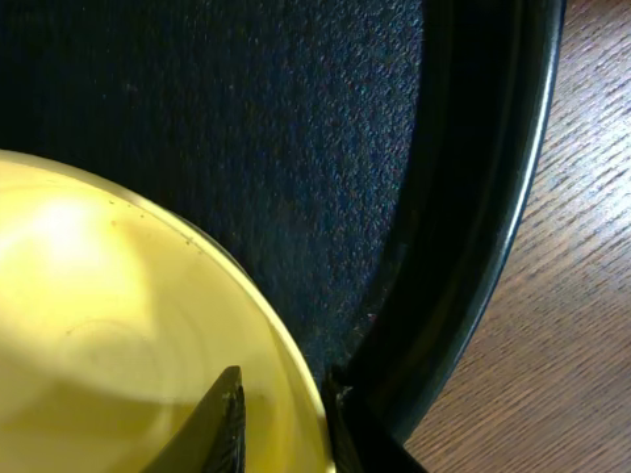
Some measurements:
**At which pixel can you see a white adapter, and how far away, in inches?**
No white adapter in view

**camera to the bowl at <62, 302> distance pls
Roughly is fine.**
4 in

